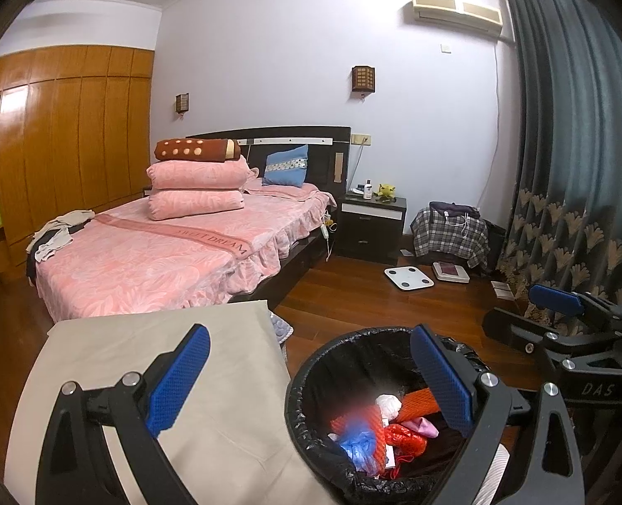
[request] I need to know if point column 171, row 118 is closer than 100 cm to the camera.
[reply] no
[request] Which is more close to camera, point column 349, row 140 or point column 357, row 386?
[reply] The closer one is point column 357, row 386.
[request] Out of point column 132, row 251 and point column 387, row 212, which one is the farther away?
[reply] Point column 387, row 212 is further.
[request] Estimate the camera's range to point column 277, row 376.
[reply] Depth: 39 cm.
[request] Looking at this photo, what's the depth of point column 443, row 308?
[reply] The camera is 138 cm from point column 443, row 308.
[request] Next, the distance between point column 171, row 118 and point column 443, row 308.
[reply] Around 357 cm, point to point.
[request] Please compute the straight-line distance between point column 357, row 386 and point column 132, row 251.
[reply] I'd say 102 cm.
